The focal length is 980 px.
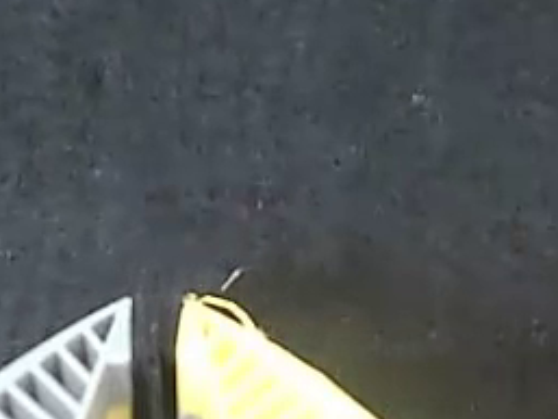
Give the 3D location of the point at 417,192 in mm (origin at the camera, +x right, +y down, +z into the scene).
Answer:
(21, -3, 153)

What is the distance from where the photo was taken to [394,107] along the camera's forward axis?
156 millimetres

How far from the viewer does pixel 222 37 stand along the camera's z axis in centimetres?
15.9

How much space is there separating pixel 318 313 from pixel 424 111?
0.036 meters

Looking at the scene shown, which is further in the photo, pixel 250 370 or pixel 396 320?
pixel 396 320

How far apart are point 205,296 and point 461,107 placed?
1.94 inches

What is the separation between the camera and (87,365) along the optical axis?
0.120 m

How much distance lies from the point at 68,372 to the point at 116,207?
0.043 metres

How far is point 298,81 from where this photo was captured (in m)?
0.157

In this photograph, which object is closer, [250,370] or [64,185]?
[250,370]

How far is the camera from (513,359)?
5.76 inches

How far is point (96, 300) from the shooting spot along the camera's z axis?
149 mm

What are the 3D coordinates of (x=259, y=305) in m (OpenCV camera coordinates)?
(-0.003, 0.014, 0.149)

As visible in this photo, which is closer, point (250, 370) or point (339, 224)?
point (250, 370)

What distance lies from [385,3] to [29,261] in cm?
7.0

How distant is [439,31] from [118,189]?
5.7cm

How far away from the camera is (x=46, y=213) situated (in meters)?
0.153

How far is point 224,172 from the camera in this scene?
0.505 feet

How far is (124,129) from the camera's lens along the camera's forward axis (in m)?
0.156

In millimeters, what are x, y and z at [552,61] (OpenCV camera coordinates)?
(42, -23, 157)
